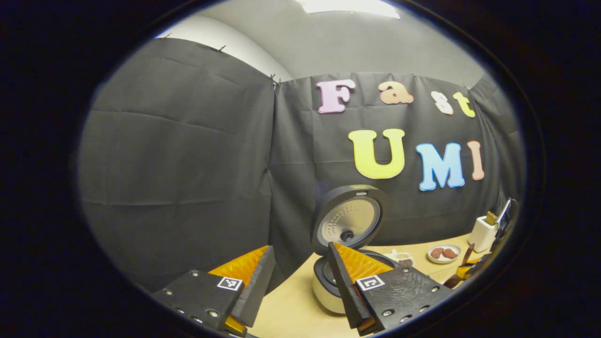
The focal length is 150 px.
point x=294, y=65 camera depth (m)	2.31
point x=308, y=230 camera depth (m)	0.90
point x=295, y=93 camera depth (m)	1.06
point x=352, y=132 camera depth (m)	0.86
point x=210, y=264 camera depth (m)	0.50
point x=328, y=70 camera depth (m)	2.35
